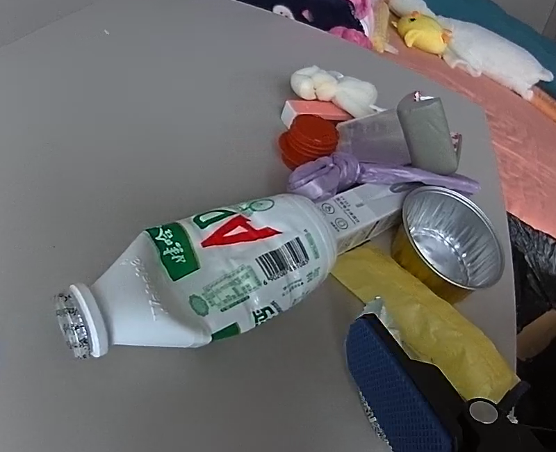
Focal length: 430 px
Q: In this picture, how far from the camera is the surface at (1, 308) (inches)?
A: 6.9 inches
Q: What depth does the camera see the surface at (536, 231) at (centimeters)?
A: 54.2 centimeters
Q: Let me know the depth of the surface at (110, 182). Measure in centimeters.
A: 25.0 centimeters
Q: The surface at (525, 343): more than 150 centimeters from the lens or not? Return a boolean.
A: false
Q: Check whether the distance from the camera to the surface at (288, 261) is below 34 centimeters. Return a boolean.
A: true
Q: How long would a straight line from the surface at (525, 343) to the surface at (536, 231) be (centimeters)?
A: 20.8 centimeters
